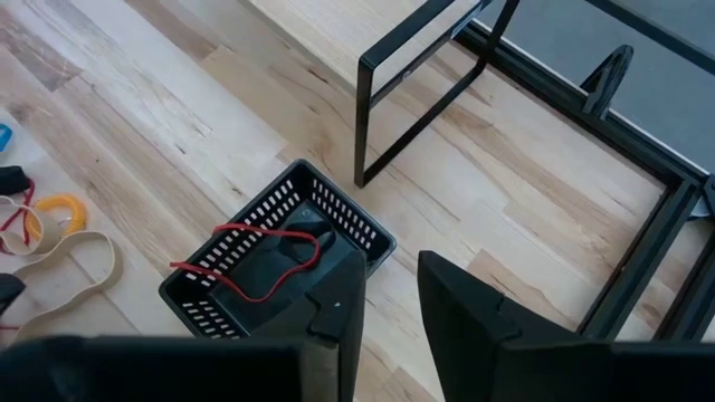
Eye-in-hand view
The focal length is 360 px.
**Question:** What distance is the smaller tray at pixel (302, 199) from the camera at?
a. 16.4cm
b. 23.8cm
c. 34.6cm
**Answer:** c.

**Question:** Give the horizontal offset in the image from the fingertips to the smaller tray.
a. right: 6.4cm
b. left: 6.4cm
**Answer:** b.

